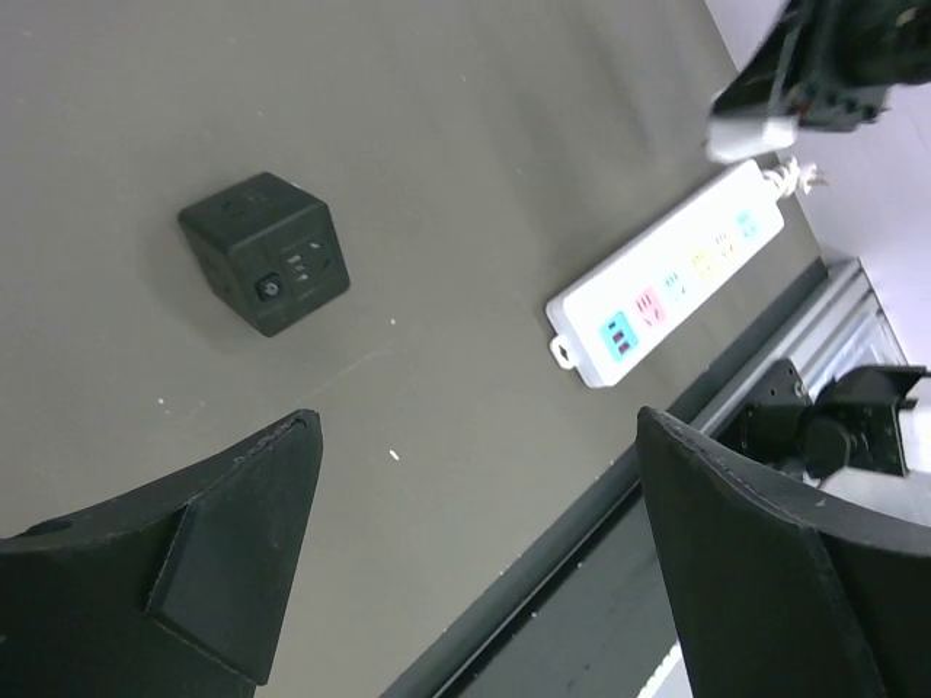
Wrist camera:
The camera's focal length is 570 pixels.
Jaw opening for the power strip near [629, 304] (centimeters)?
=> about 8.4 centimeters
